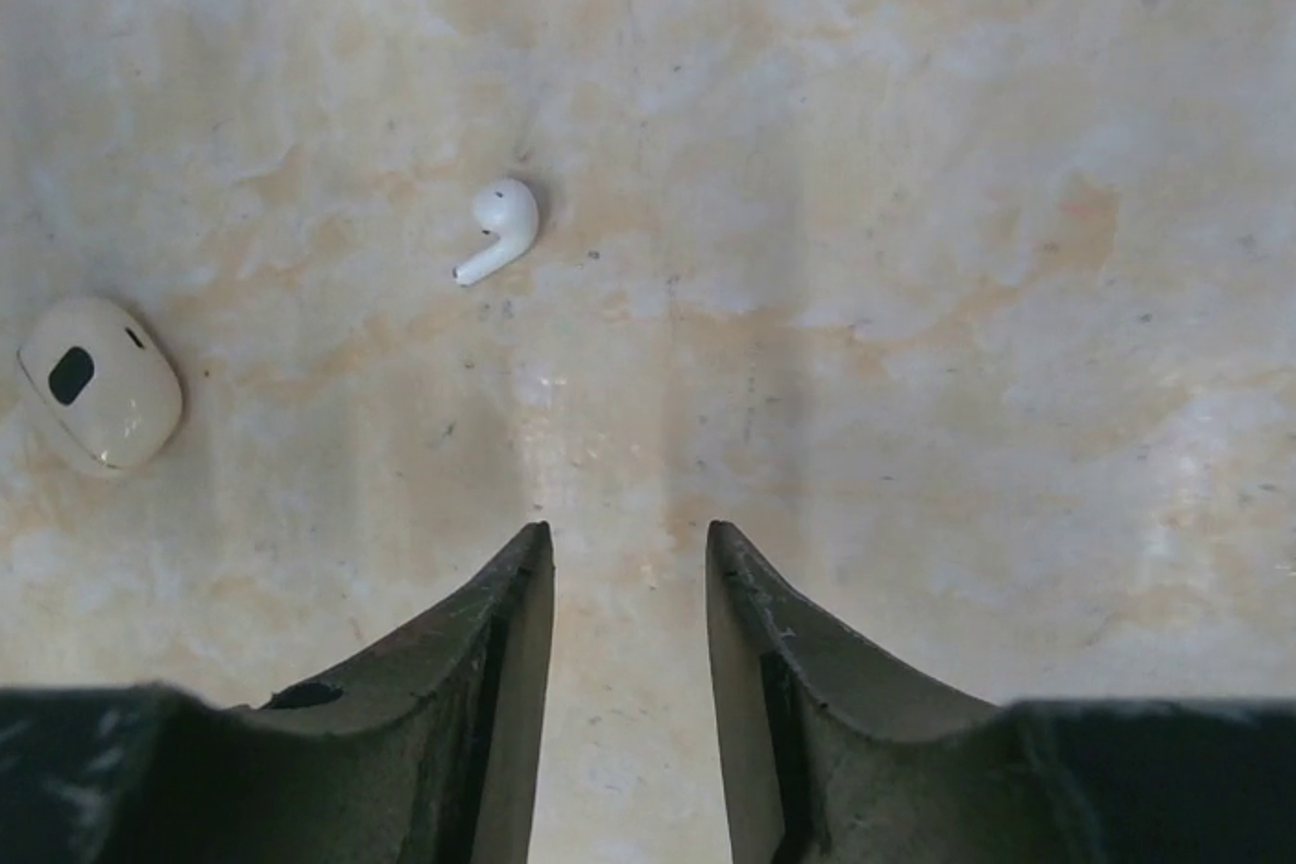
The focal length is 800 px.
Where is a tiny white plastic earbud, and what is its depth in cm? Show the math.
Pixel: (503, 204)
Opposite edges: (488, 275), (515, 179)
Apparent size = √((515 - 488)² + (275 - 179)²) = 100 px
Real size ≈ 2.6 cm
Distance = focal length × real size / apparent size = 800 × 2.6 / 100 = 20.8 cm
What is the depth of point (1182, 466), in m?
0.169
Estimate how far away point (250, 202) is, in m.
0.238
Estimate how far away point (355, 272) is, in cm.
22.9
